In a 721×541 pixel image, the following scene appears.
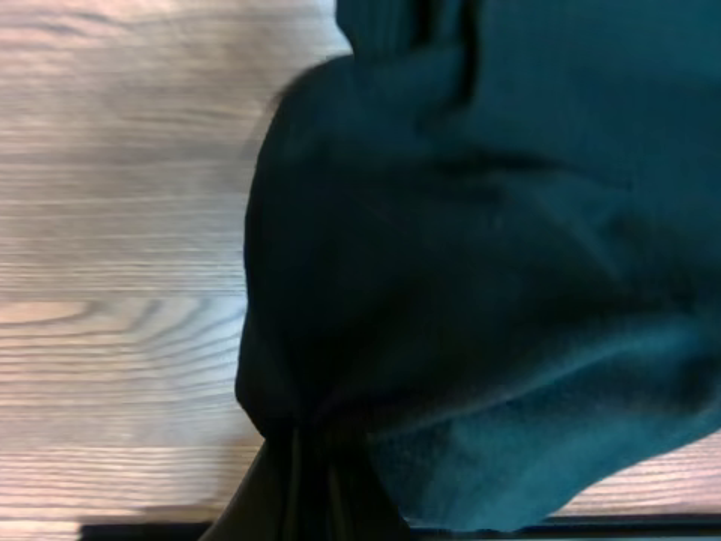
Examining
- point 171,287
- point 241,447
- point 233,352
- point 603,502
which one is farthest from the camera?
point 603,502

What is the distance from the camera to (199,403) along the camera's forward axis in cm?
31.9

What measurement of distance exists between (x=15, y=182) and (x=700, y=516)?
0.524m

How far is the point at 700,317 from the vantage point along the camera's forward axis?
0.955 feet

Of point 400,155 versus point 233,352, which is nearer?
point 400,155

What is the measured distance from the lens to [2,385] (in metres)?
0.302

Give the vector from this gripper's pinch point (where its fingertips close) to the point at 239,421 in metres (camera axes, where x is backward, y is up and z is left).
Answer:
(-0.235, -0.070, 0.074)

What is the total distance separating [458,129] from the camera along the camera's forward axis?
24.3cm

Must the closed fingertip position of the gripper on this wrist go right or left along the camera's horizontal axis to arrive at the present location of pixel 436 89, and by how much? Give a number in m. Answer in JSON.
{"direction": "right", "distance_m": 0.045}

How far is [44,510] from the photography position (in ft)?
1.174

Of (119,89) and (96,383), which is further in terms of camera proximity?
(96,383)

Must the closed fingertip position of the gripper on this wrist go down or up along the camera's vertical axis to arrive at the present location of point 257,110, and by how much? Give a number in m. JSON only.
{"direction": "up", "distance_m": 0.113}

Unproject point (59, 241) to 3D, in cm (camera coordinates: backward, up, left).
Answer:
(-26.0, 1.7, 17.0)

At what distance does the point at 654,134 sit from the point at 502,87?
0.081 m

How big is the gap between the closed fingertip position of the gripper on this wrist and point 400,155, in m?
0.181

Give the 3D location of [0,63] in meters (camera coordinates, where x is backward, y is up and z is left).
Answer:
(-0.218, 0.100, 0.173)

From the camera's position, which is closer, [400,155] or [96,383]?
[400,155]

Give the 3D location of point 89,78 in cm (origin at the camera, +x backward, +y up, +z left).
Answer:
(-22.5, 9.3, 13.2)

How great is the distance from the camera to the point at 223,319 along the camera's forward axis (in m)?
0.291

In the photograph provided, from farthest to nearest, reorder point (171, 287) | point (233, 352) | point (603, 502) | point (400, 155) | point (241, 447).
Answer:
point (603, 502)
point (241, 447)
point (233, 352)
point (171, 287)
point (400, 155)

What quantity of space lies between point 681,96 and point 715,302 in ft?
0.392

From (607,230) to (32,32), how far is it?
0.302 m

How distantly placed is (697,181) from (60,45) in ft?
1.058

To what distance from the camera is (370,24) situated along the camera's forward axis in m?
0.226

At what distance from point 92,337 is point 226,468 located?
0.449 ft

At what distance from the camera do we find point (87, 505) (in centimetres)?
35.8

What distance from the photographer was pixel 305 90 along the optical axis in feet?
0.772
